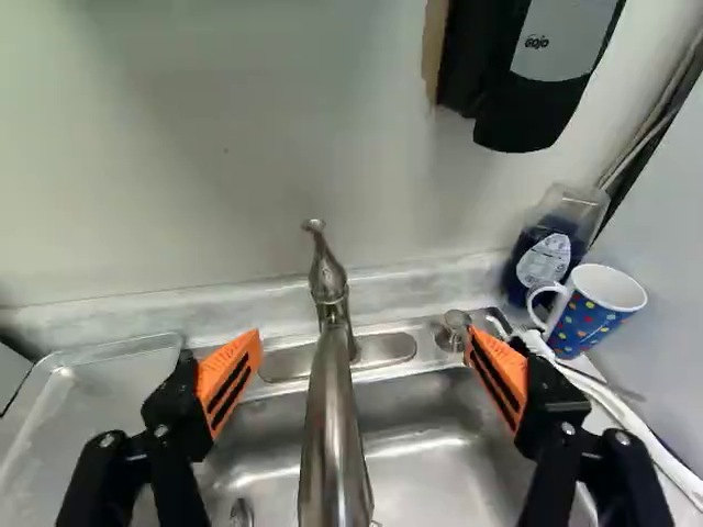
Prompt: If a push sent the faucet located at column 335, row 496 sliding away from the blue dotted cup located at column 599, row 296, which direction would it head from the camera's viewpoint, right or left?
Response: left

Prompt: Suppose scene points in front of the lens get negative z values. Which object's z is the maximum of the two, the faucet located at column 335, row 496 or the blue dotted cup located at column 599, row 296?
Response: the faucet

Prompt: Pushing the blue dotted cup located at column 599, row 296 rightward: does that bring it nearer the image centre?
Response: no

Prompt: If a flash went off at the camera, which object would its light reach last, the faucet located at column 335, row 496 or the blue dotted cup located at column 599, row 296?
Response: the blue dotted cup

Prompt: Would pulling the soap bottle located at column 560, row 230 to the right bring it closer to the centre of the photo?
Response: no

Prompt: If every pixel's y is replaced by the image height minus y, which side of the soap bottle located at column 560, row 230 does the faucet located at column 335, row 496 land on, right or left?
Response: left

